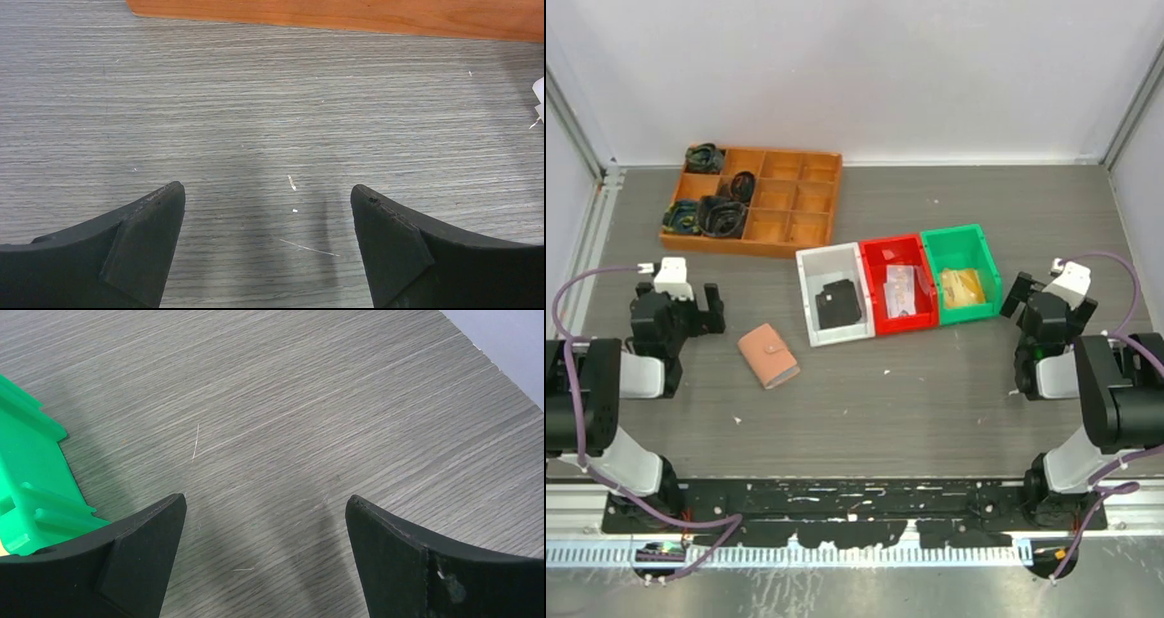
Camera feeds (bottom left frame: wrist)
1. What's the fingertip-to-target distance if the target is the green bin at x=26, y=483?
It measures 0.106 m.
